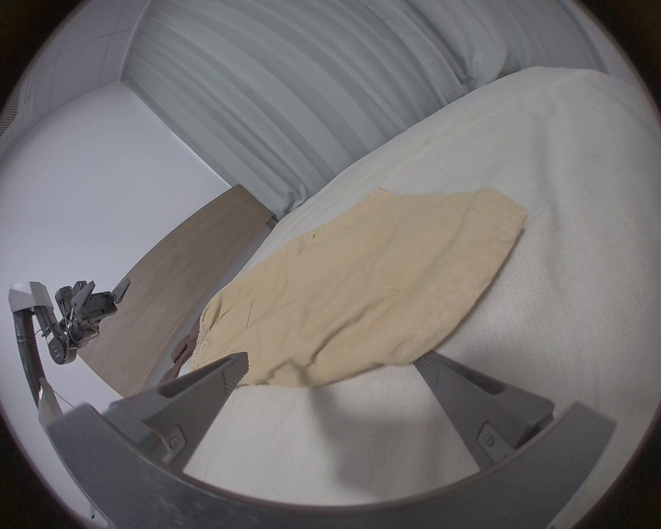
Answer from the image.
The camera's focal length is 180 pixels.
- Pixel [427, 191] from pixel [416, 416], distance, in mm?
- They're about 215mm apart.
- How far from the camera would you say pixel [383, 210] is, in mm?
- Looks like 199mm.
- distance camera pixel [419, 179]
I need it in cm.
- Approximately 22.7cm.
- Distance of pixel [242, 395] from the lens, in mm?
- It's about 159mm away.
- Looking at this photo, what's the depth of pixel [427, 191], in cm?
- 18.8cm, roughly.
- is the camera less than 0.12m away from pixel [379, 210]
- No.
